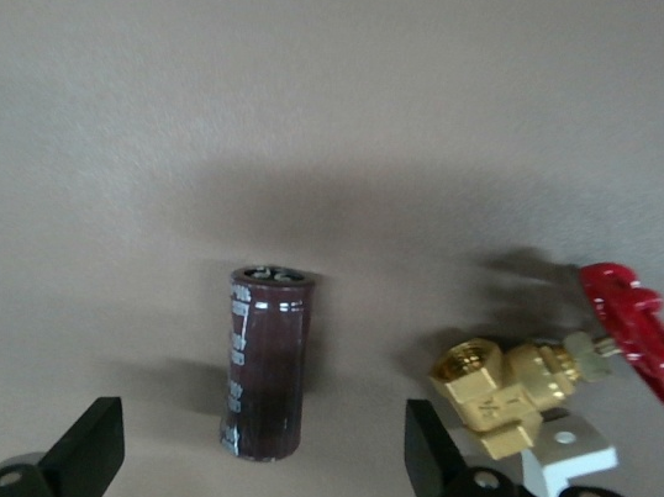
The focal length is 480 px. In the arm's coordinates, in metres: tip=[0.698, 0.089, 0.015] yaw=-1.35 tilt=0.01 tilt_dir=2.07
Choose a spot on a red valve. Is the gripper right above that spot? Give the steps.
Red valve: at (626, 306)
Spot straight below the gripper: (264, 425)
Gap right in the image: about 0.109 m
Gap up in the image: about 0.043 m
Image right, in the arm's axes = (cos(yaw), sin(yaw)) = (cos(-1.35), sin(-1.35)) = (0.219, -0.976)
Image up, in the arm's axes = (-sin(yaw), cos(yaw)) = (0.976, 0.219)
Move = gap right * image right + gap up * image up = 0.109 * (0.219, -0.976) + 0.043 * (0.976, 0.219) = (0.066, -0.097) m
New position = tip + move = (0.698, 0.089) + (0.066, -0.097) = (0.764, -0.008) m
Distance to move = sqrt(0.066^2 + (-0.097)^2) = 0.117 m
Lined up (within 0.02 m)? 0.117 >= 0.02, so no
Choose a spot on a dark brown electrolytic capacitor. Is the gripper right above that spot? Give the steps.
Dark brown electrolytic capacitor: at (272, 297)
Spot straight below the gripper: (264, 425)
Gap right in the image: about 0.004 m
Gap up in the image: about 0.045 m
Image right, in the arm's axes = (cos(yaw), sin(yaw)) = (cos(-1.35), sin(-1.35)) = (0.219, -0.976)
Image up, in the arm's axes = (-sin(yaw), cos(yaw)) = (0.976, 0.219)
Move = gap right * image right + gap up * image up = 0.004 * (0.219, -0.976) + 0.045 * (0.976, 0.219) = (0.045, 0.006) m
New position = tip + move = (0.698, 0.089) + (0.045, 0.006) = (0.743, 0.095) m
Distance to move = sqrt(0.045^2 + 0.006^2) = 0.045 m
Lined up (within 0.02 m)? 0.045 >= 0.02, so no
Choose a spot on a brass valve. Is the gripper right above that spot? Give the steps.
Brass valve: at (500, 392)
Spot straight below the gripper: (264, 425)
Gap right in the image: about 0.080 m
Gap up in the image: about 0.011 m
Image right, in the arm's axes = (cos(yaw), sin(yaw)) = (cos(-1.35), sin(-1.35)) = (0.219, -0.976)
Image up, in the arm's axes = (-sin(yaw), cos(yaw)) = (0.976, 0.219)
Move = gap right * image right + gap up * image up = 0.080 * (0.219, -0.976) + 0.011 * (0.976, 0.219) = (0.028, -0.076) m
New position = tip + move = (0.698, 0.089) + (0.028, -0.076) = (0.726, 0.013) m
Distance to move = sqrt(0.028^2 + (-0.076)^2) = 0.081 m
Lined up (within 0.02 m)? 0.081 >= 0.02, so no
